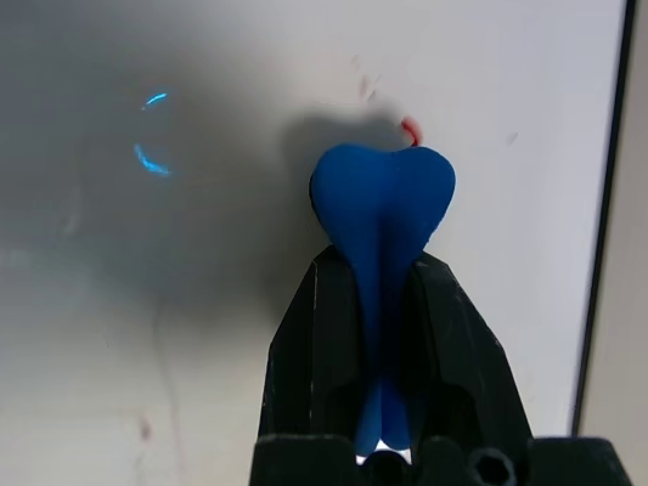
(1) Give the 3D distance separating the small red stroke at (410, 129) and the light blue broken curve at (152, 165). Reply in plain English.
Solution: About 75 millimetres.
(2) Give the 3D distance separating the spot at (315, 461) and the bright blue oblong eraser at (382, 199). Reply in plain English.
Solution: About 67 millimetres.
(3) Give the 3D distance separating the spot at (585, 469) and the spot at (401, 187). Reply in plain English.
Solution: About 70 millimetres.
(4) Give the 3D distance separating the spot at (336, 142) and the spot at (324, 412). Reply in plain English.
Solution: About 84 millimetres.
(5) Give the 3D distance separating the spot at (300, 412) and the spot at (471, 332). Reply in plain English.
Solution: About 36 millimetres.
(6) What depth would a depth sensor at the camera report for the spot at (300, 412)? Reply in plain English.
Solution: Its depth is about 78 millimetres.
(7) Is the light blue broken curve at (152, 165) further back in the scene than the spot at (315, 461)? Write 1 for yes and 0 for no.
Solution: 1
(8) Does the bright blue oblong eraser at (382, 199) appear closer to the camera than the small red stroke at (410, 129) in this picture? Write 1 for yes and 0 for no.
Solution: 1
